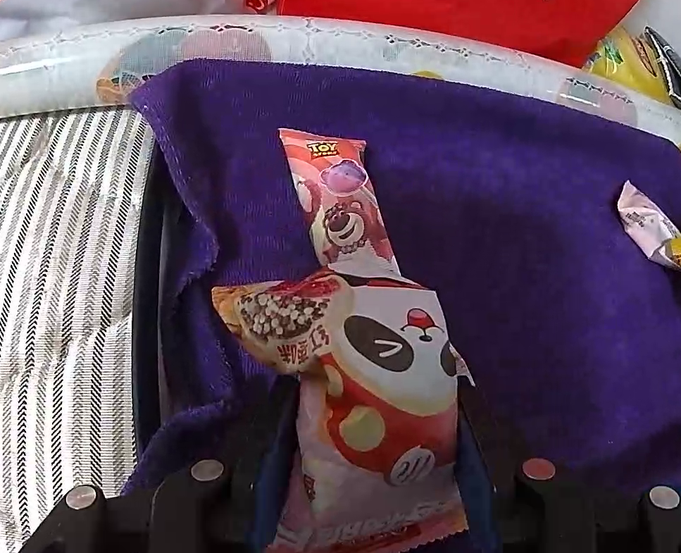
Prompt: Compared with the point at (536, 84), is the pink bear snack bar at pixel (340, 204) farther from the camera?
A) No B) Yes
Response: A

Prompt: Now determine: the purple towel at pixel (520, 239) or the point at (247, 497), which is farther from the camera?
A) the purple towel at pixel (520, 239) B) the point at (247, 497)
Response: A

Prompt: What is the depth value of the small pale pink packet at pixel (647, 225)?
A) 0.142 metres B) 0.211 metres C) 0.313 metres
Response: B

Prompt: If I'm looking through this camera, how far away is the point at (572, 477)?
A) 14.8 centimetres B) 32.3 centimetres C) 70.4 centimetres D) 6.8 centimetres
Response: D

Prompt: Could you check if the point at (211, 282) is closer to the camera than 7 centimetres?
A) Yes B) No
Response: B

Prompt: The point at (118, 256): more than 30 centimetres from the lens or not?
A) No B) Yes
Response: A

